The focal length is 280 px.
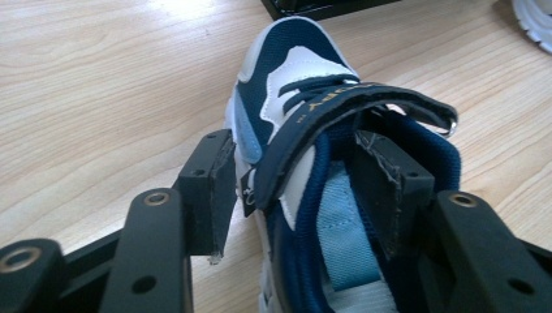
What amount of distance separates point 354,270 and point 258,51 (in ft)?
0.427

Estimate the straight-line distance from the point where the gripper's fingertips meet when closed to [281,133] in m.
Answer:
0.005

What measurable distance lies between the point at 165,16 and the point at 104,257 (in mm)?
222

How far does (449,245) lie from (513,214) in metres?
0.188

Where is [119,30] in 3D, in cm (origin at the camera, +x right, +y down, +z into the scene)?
(-12.3, -9.9, 22.0)

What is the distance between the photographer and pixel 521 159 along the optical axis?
0.216 meters

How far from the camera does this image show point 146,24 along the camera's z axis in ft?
0.741

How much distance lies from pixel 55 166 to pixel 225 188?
0.143 metres

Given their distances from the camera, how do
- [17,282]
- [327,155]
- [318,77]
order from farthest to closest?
1. [318,77]
2. [327,155]
3. [17,282]

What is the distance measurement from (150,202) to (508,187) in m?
0.241

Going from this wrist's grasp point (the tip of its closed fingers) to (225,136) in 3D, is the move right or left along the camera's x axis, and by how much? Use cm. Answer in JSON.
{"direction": "left", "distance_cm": 2.3}

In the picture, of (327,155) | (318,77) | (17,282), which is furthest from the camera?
(318,77)

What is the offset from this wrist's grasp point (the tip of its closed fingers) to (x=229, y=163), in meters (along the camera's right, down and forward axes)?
(-0.020, 0.007, -0.012)

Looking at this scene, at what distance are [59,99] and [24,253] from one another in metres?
0.176

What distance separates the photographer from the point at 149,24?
22.6 cm

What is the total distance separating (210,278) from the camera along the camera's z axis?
15.7 cm

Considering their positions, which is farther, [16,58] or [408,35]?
[408,35]

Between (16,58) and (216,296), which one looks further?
(16,58)

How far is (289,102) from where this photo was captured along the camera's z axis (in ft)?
0.452

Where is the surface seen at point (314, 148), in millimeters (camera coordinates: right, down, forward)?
(13, -3, 98)

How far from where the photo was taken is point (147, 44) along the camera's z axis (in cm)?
21.8

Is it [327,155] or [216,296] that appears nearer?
[327,155]

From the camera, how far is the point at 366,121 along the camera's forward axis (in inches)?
4.64

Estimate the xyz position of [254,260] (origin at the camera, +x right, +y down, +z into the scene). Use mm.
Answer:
(-12, 60, 164)

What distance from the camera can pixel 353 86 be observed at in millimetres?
106

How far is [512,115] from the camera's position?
233mm

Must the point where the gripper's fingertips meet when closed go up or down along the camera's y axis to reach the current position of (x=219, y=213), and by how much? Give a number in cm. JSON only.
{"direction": "down", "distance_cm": 2.2}
